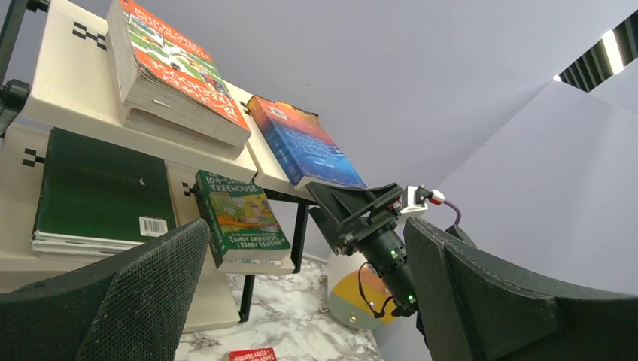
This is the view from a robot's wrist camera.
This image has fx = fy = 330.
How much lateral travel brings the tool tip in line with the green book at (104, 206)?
The left-right offset of the green book at (104, 206) with respect to the end effector is 261 millimeters left.
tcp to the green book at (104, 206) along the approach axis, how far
In the gripper's forward direction, the gap from the tips to the green book at (104, 206) measures 158 millimeters.
